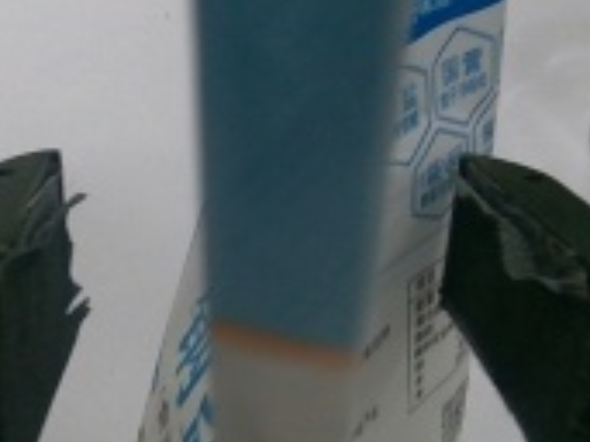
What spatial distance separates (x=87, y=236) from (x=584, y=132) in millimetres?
220

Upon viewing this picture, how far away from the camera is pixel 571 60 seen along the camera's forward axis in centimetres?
38.3

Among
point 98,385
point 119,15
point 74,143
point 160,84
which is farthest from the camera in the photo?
point 119,15

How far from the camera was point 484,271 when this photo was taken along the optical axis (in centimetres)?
9.7

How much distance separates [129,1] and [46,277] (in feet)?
0.928

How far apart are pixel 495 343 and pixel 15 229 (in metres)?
0.060

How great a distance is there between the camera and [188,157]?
0.909 feet

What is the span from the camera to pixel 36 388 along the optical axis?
0.090 m

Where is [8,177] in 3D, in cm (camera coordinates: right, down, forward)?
(-3.9, -0.6, 9.7)

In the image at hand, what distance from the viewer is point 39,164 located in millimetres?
101

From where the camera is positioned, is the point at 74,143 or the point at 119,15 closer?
the point at 74,143

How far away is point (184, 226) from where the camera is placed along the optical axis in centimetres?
25.0

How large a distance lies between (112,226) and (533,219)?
17.6cm

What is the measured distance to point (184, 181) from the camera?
26.6 cm

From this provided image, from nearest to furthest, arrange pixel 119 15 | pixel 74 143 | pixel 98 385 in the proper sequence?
pixel 98 385
pixel 74 143
pixel 119 15

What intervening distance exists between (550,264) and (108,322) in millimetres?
156

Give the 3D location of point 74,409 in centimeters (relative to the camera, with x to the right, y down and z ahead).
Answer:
(-5.9, 5.0, 19.4)

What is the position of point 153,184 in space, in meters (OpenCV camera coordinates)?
(-0.051, -0.013, 0.262)

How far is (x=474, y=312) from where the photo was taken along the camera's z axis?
3.95 inches

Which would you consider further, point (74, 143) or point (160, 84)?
point (160, 84)

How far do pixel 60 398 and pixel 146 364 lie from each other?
1.02 inches

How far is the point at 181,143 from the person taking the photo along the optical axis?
282mm
